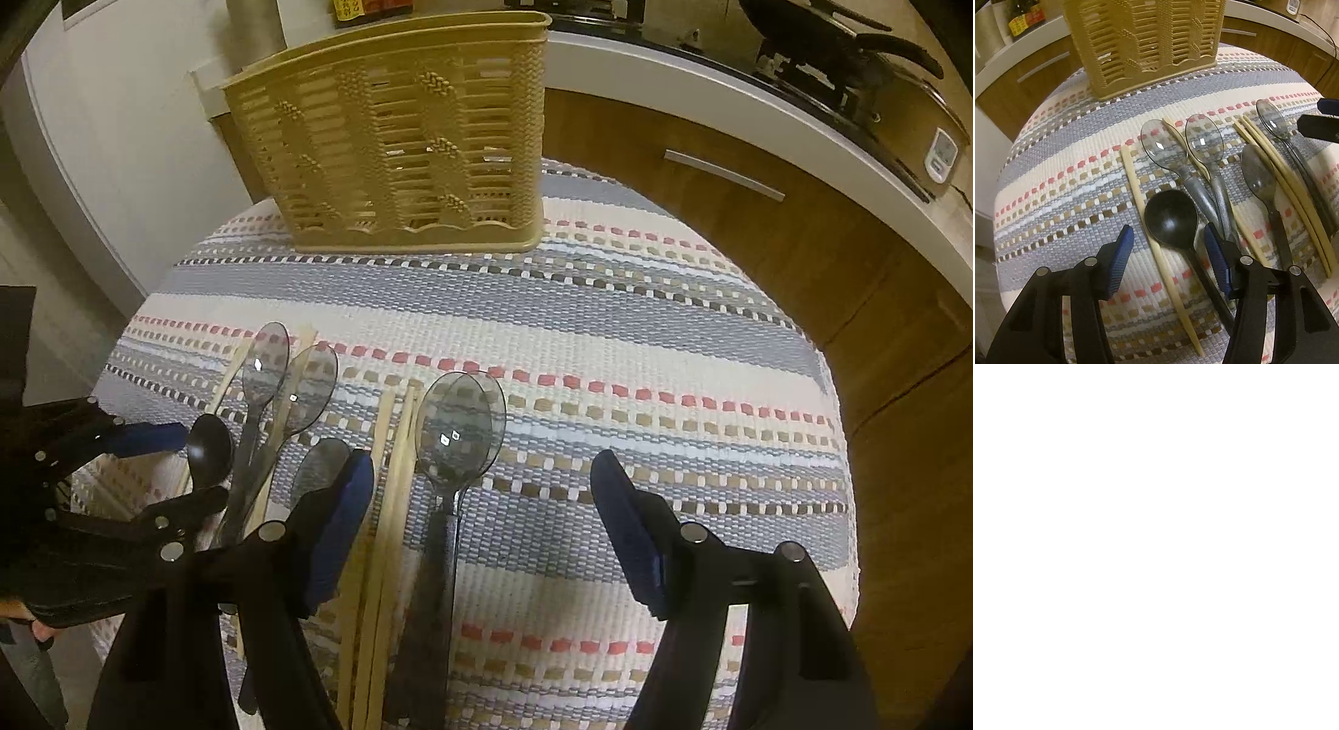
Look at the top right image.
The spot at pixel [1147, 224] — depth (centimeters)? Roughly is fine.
about 12 centimeters
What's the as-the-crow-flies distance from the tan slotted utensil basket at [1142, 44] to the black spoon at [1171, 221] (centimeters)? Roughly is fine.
about 17 centimeters
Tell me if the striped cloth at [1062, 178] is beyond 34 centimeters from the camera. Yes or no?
no
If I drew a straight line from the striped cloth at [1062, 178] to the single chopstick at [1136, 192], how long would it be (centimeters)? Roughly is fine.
about 8 centimeters
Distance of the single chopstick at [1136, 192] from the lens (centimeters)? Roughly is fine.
about 14 centimeters
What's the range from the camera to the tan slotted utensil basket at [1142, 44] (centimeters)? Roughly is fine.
about 14 centimeters
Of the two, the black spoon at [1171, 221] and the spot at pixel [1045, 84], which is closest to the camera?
the black spoon at [1171, 221]
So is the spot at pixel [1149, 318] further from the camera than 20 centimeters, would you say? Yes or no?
no
